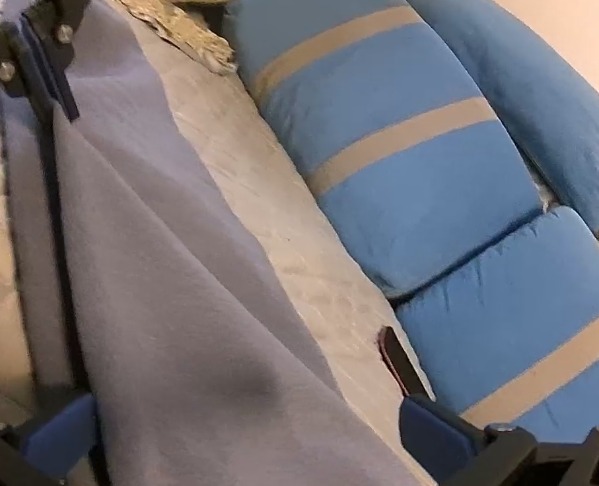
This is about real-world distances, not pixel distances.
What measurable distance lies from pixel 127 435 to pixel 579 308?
60.8cm

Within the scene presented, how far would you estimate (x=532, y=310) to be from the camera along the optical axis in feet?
1.898

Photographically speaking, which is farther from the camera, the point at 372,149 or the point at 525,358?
the point at 372,149

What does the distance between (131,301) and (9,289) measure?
5.1cm

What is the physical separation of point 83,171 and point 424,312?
1.702 feet

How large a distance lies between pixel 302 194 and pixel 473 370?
0.331 meters

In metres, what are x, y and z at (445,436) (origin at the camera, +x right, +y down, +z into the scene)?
(0.035, 0.044, 0.104)

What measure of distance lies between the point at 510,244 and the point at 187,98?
0.462m

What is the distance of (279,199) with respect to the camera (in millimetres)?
579

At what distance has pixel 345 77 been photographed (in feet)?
2.409

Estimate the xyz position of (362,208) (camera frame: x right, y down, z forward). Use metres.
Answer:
(0.087, -0.048, 0.677)

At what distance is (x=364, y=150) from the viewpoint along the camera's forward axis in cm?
69.7

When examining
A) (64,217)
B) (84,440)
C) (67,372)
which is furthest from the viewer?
(64,217)

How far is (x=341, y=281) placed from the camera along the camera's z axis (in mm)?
532

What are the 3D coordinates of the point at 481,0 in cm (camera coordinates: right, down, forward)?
(40.6, -53.2, 92.1)

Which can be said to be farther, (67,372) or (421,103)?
(421,103)

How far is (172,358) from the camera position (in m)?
0.164

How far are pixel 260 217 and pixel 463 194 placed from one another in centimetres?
35.1

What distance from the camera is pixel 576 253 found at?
0.606 metres

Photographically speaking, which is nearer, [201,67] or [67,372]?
[67,372]

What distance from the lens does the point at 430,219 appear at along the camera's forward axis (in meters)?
0.661

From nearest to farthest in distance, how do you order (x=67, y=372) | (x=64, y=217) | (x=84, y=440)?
(x=84, y=440), (x=67, y=372), (x=64, y=217)

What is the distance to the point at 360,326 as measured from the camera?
0.519 meters
